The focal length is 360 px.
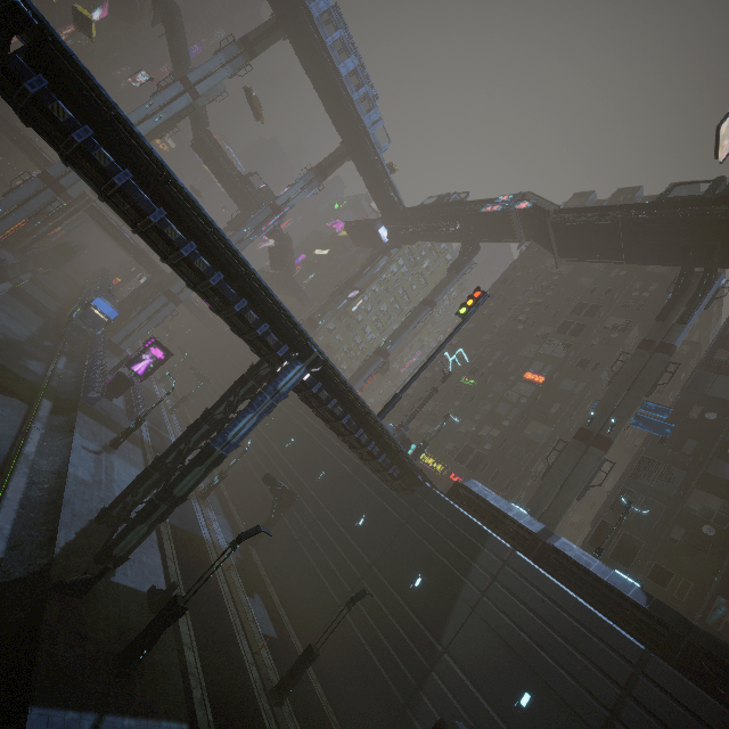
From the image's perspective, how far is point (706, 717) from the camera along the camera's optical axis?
12.6 metres

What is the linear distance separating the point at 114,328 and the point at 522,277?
57.8 metres

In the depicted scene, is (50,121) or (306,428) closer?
(50,121)

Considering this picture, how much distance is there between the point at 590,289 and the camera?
136ft

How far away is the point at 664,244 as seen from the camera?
28.7 metres

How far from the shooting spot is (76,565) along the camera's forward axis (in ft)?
43.9

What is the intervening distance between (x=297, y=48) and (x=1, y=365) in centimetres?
4620

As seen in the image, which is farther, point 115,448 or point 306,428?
point 306,428

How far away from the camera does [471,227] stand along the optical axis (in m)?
45.8

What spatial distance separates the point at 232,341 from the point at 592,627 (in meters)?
55.8

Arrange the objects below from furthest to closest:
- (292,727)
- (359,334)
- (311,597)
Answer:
(359,334)
(311,597)
(292,727)

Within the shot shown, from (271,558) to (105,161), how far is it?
84.2 feet

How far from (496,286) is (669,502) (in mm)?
32585

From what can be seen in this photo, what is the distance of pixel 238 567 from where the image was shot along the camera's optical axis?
76.3 feet

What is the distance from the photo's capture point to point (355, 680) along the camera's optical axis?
18797mm

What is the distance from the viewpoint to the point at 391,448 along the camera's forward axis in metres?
21.3

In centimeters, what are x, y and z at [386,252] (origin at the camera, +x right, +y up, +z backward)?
(380, 1918, -6231)

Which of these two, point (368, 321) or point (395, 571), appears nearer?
point (395, 571)

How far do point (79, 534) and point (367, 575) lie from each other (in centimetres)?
1494

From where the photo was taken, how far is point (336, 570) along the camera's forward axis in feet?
76.5

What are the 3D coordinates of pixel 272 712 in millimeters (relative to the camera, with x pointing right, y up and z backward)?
(-3771, -14313, -14992)

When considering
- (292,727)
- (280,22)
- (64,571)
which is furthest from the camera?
(280,22)

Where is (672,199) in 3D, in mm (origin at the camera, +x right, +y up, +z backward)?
(23273, 12432, -27531)
